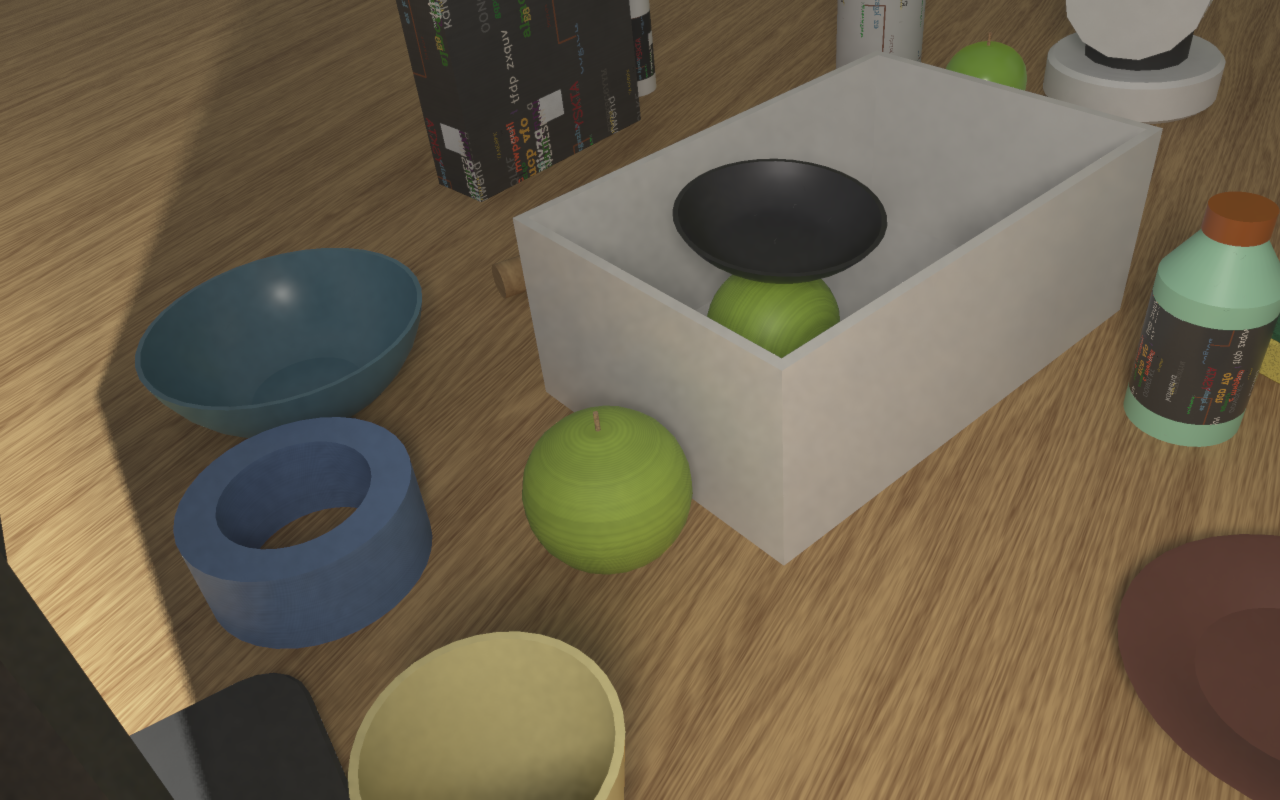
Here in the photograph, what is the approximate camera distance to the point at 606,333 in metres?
0.532

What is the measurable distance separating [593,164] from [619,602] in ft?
1.575

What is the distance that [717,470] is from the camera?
20.03 inches

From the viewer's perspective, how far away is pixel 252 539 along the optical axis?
538 millimetres

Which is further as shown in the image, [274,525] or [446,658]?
[274,525]

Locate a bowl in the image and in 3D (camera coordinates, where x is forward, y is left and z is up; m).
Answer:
(779, 220), at (0.590, -0.080, 0.103)

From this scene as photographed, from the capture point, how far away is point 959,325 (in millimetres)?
511

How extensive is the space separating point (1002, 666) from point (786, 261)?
0.237 metres

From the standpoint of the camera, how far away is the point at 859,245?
1.826 ft

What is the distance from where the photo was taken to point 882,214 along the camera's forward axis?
55.8 cm

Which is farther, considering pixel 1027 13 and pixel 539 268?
pixel 1027 13

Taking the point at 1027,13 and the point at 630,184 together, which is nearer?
the point at 630,184

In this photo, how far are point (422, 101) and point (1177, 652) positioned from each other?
654mm

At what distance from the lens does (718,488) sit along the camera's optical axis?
0.517m

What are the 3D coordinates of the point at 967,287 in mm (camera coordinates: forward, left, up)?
(499, -160, 55)

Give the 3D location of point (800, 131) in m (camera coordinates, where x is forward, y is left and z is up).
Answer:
(0.667, -0.105, 0.175)

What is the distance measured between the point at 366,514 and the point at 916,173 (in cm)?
44.2

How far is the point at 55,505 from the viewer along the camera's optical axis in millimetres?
589
